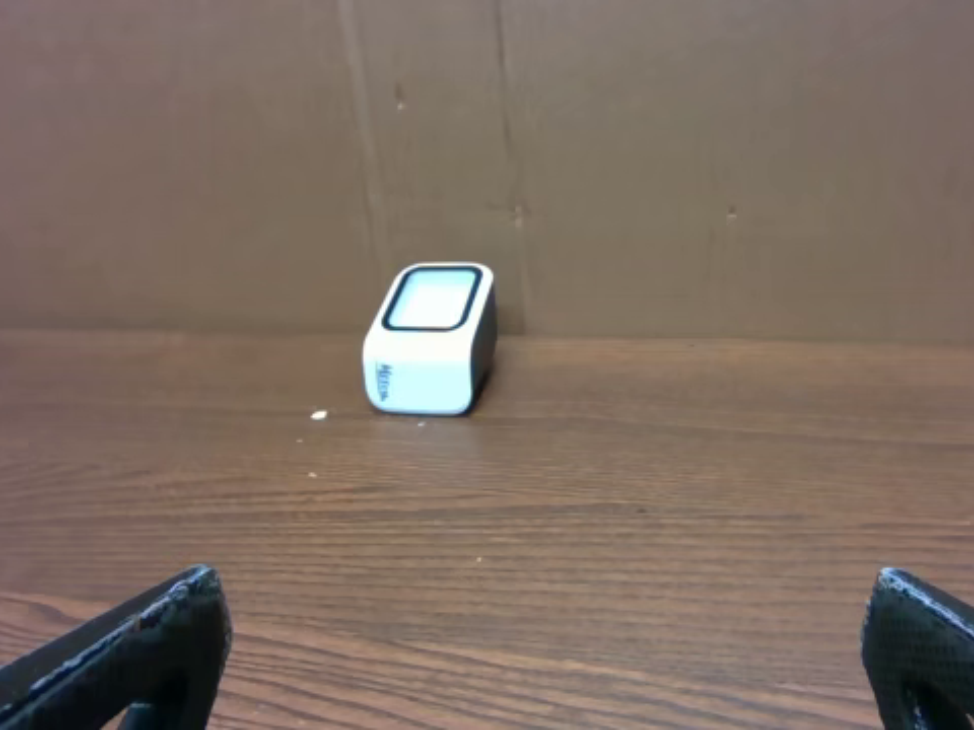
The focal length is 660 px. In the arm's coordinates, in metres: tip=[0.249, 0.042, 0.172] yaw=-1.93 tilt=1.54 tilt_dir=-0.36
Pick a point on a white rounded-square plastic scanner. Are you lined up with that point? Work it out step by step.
White rounded-square plastic scanner: at (433, 335)
Going straight down, the gripper lands: below the image
Offset right in the image ≈ -0.099 m
Offset up in the image ≈ 0.405 m
Image right, in the arm's axes = (cos(yaw), sin(yaw)) = (cos(-1.93), sin(-1.93)) = (-0.352, -0.936)
Image up, in the arm's axes = (-sin(yaw), cos(yaw)) = (0.936, -0.352)
Move = offset right · image right + offset up · image up = -0.099 · (-0.352, -0.936) + 0.405 · (0.936, -0.352) = (0.414, -0.050) m
Target = tip + move = (0.249, 0.042) + (0.414, -0.050) = (0.663, -0.008) m
Length of the move = √(0.414² + (-0.050)²) = 0.417 m
Lined up (within 0.02 m)? 0.417 ≥ 0.02, so no
